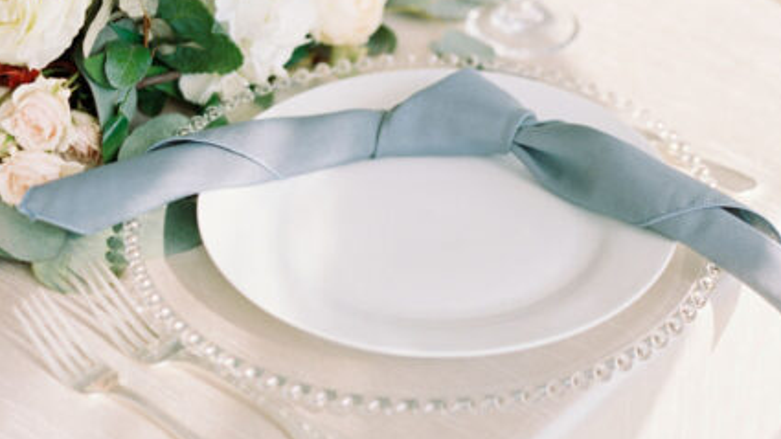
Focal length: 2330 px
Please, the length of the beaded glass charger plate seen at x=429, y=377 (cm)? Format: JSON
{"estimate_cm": 29}
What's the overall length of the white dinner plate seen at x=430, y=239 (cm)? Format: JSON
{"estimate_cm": 26}
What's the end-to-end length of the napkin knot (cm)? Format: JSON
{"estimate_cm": 9}
